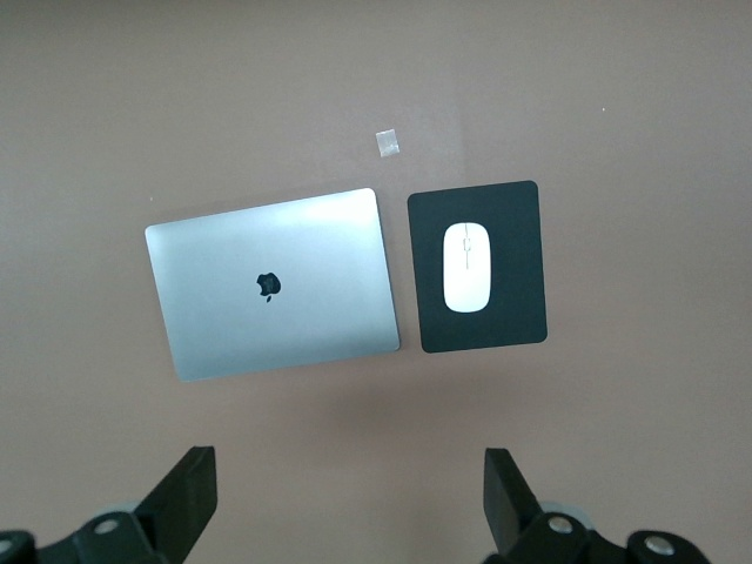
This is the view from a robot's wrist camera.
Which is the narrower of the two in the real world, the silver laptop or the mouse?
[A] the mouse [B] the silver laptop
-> [A]
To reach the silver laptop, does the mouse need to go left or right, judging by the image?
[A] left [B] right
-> [A]
